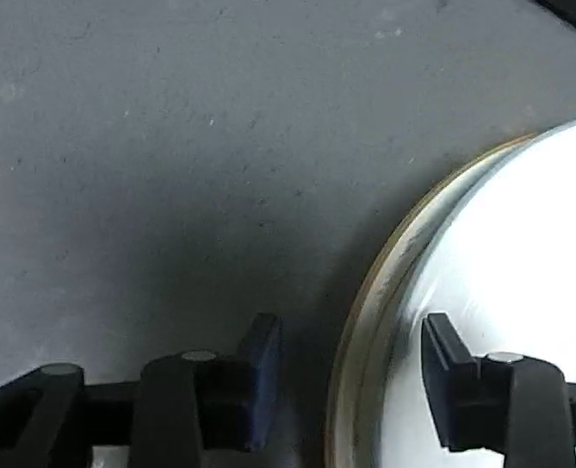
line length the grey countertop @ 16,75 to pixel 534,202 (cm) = 17.9
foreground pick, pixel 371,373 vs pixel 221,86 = pixel 371,373
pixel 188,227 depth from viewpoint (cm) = 20.5
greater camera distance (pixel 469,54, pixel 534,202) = pixel 469,54
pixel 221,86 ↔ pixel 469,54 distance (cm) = 9.8
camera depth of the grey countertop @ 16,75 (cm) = 21.1
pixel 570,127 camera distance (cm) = 17.6
